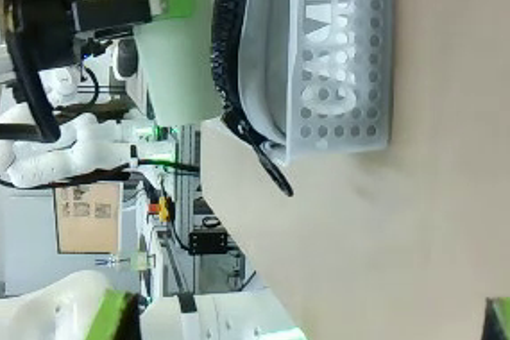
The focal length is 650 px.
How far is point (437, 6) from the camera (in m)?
0.374
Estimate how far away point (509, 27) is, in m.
0.305
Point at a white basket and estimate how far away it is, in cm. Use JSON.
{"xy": [331, 38], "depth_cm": 42.7}
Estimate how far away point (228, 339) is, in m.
0.958
